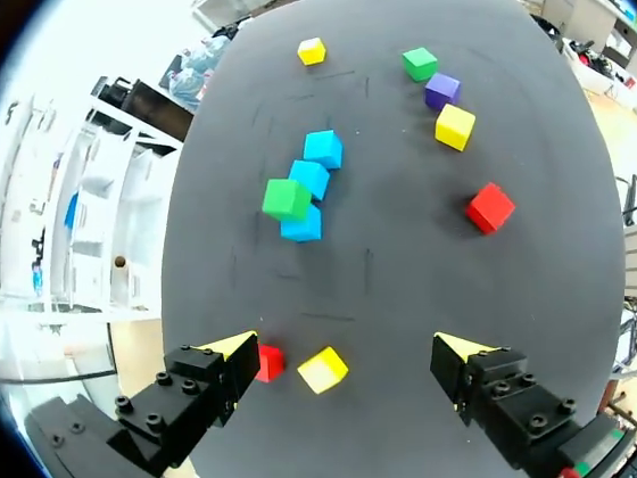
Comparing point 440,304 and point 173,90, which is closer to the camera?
point 440,304

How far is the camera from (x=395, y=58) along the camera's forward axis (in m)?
0.242

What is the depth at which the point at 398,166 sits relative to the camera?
22.0 cm

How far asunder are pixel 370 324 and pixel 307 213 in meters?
0.117

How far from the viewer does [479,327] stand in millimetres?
168

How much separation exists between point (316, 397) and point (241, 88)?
46.8cm

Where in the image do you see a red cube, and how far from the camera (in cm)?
(269, 363), 21.7 cm

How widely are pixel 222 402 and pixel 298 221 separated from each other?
0.535ft

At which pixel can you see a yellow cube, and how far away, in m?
(323, 368), 0.190 m

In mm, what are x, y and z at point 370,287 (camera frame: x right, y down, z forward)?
(47, 45, 214)

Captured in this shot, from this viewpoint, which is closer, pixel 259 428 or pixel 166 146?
pixel 259 428

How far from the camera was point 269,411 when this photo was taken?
23.2 centimetres

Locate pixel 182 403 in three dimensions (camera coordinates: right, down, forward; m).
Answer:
(-0.040, 0.044, 0.047)

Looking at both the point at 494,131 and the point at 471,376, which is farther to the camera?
the point at 494,131

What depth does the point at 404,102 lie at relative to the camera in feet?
0.747

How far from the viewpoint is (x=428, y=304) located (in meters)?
0.191

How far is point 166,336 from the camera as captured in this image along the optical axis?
1.062 feet

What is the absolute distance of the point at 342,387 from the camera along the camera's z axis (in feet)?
0.681

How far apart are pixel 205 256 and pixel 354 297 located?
20.9 cm
